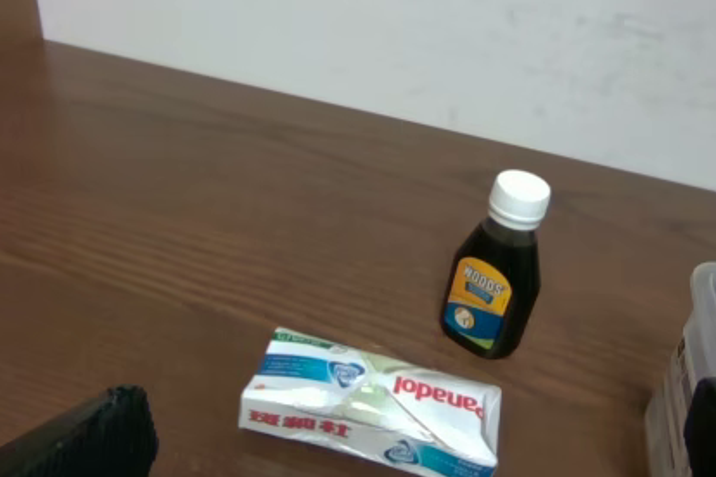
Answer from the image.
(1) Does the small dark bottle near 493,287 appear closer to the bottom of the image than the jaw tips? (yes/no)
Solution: No
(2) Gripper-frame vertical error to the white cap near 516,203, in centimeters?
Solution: Down 5 centimetres
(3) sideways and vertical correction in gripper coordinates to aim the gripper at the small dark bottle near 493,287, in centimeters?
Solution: Right 5 centimetres, then down 10 centimetres
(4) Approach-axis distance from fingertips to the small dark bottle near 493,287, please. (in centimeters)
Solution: 19 centimetres
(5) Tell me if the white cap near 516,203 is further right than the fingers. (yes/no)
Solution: Yes
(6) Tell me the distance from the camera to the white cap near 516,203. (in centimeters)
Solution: 29 centimetres
